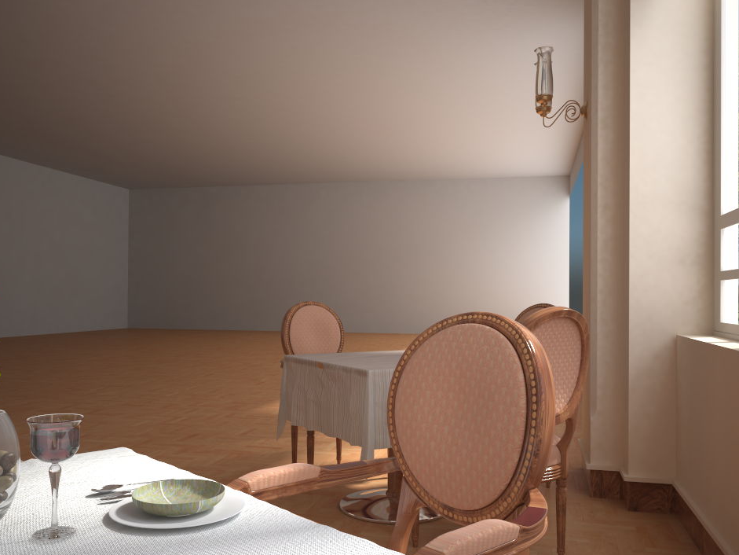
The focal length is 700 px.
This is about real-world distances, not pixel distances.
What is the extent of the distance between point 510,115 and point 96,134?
7709 millimetres

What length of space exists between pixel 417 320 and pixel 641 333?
49.2 ft

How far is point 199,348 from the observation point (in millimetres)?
12510

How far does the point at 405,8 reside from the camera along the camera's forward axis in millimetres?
7400

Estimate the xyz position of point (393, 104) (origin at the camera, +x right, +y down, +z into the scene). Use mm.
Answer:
(372, -2735, 11059)

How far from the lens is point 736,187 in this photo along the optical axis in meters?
2.78

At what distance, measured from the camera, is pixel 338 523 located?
293cm

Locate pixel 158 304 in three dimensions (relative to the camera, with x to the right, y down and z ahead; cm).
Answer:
(-602, 77, 1982)

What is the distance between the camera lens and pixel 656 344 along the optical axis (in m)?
3.13

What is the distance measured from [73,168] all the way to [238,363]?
9.63 metres

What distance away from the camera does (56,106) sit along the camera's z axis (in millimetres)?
11316

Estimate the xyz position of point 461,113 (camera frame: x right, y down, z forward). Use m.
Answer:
(1.52, -2.71, 11.60)

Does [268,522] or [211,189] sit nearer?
[268,522]

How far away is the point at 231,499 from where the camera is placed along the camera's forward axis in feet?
3.05

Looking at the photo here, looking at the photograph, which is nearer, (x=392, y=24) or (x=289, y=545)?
(x=289, y=545)

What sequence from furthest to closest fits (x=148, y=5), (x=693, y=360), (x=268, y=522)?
1. (x=148, y=5)
2. (x=693, y=360)
3. (x=268, y=522)

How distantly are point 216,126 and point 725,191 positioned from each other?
35.6 feet

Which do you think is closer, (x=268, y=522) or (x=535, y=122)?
(x=268, y=522)

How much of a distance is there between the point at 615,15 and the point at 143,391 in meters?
5.44

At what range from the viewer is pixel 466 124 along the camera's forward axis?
12.3 meters

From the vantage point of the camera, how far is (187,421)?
5263 mm

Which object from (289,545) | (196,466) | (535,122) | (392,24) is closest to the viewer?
(289,545)

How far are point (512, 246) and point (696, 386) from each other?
49.6ft
